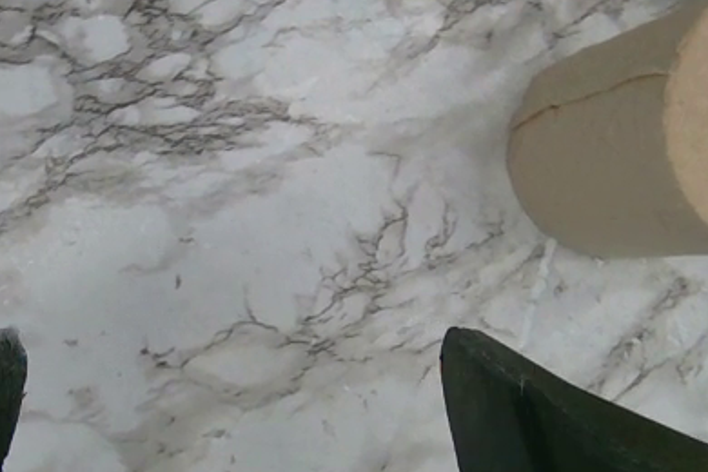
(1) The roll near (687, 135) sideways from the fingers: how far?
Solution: Right: 17.3 centimeters
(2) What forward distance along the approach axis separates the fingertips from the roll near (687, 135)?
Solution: Approximately 13.1 centimeters
